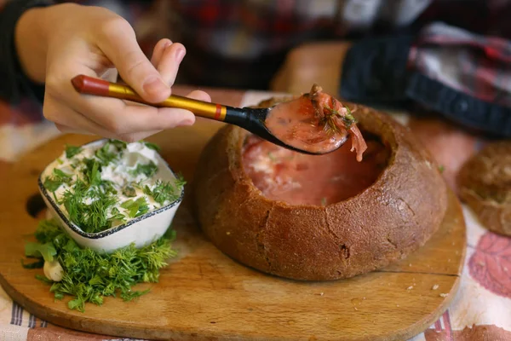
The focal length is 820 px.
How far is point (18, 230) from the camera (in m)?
0.635
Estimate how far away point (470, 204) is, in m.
0.689
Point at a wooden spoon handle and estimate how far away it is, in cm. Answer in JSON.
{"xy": [132, 95], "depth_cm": 51.6}
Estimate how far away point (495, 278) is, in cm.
63.0
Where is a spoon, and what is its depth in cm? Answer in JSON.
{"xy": [202, 111], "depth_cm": 53.4}
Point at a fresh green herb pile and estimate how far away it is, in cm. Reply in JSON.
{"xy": [96, 266], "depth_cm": 57.6}
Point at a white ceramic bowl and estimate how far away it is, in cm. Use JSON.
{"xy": [124, 231], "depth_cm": 57.1}
